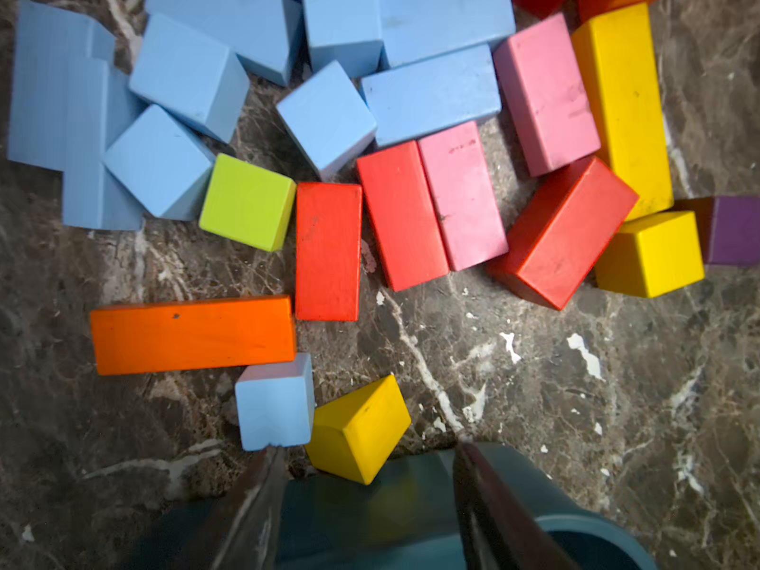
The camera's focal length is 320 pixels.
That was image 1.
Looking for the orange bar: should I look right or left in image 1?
Left
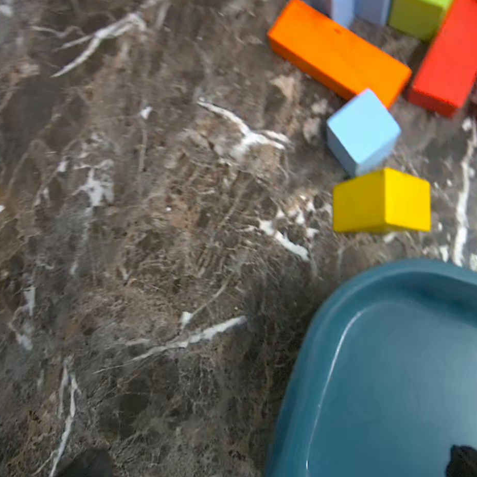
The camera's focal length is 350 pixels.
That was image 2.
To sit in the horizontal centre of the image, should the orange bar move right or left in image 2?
Left
